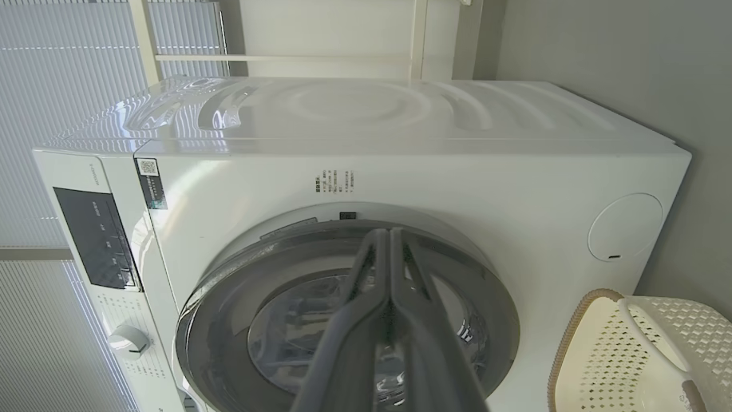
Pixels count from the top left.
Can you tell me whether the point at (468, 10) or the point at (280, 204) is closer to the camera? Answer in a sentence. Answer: Of the point at (468, 10) and the point at (280, 204), the camera is closer to the point at (280, 204).
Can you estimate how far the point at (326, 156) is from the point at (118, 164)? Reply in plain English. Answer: Straight-line distance, the point at (118, 164) to the point at (326, 156): 8.6 inches.
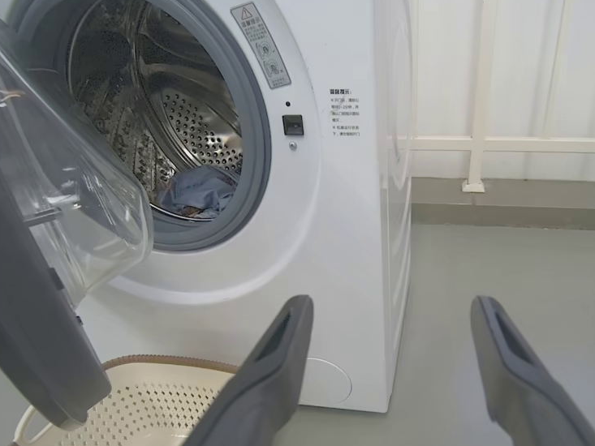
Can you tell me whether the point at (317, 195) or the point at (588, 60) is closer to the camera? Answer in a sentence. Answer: Of the point at (317, 195) and the point at (588, 60), the camera is closer to the point at (317, 195).
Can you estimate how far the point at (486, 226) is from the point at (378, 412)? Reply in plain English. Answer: Straight-line distance, the point at (378, 412) to the point at (486, 226): 28.0 inches.
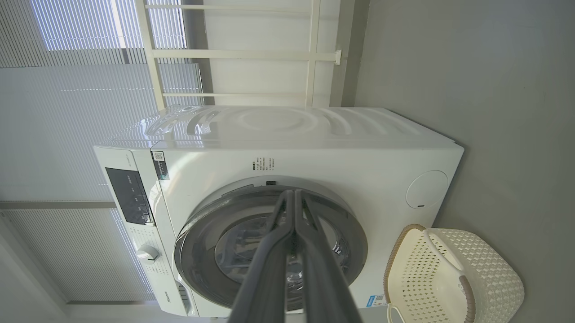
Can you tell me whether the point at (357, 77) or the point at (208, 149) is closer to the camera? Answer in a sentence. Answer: Of the point at (357, 77) and the point at (208, 149), the camera is closer to the point at (208, 149).
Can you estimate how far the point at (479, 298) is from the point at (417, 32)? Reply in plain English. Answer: Straight-line distance, the point at (417, 32) to the point at (479, 298): 26.0 inches.
